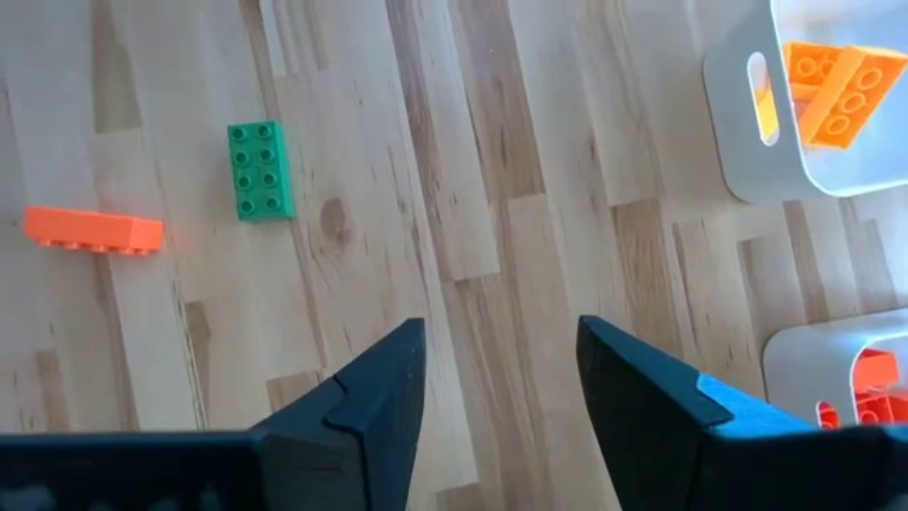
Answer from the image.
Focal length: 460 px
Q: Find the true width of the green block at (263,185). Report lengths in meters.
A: 0.035 meters
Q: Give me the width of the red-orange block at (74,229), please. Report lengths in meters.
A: 0.023 meters
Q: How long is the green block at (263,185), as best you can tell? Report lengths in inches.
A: 2.6 inches
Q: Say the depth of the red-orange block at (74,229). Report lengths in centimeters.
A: 28.4 centimeters
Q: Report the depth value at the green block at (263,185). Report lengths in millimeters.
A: 303 millimeters
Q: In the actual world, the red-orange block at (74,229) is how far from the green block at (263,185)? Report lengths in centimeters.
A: 11.5 centimeters
